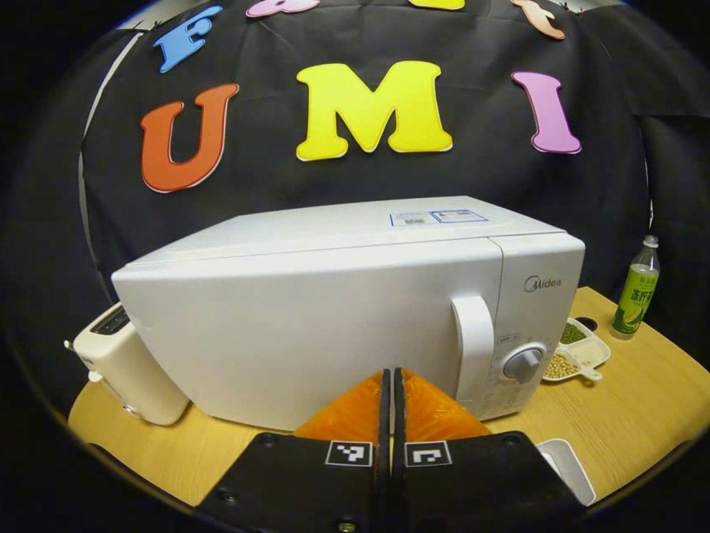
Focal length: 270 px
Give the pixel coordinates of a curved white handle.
(x=476, y=346)
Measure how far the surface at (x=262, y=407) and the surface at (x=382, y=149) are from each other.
21 inches
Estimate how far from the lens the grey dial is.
6 inches
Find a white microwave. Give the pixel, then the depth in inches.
(x=334, y=313), 6 inches
